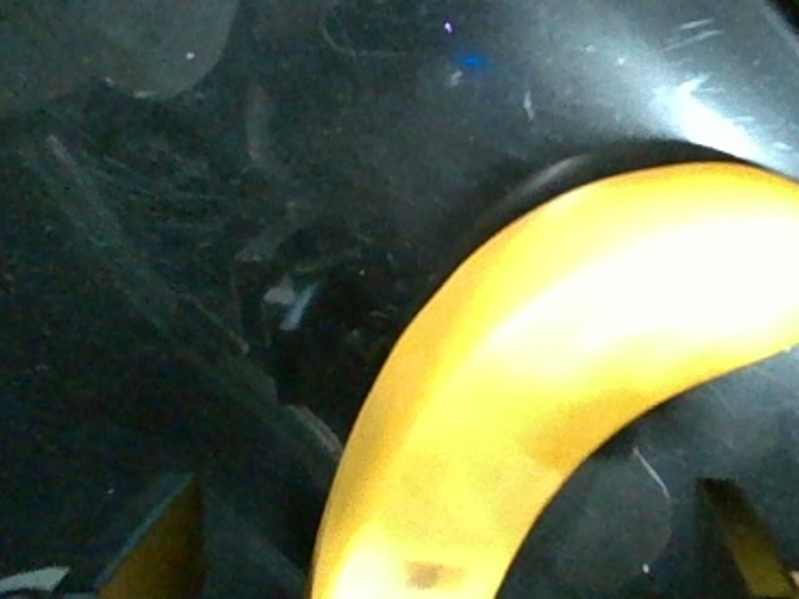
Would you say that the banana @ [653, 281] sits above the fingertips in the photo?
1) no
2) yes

2

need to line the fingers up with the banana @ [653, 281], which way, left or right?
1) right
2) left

1

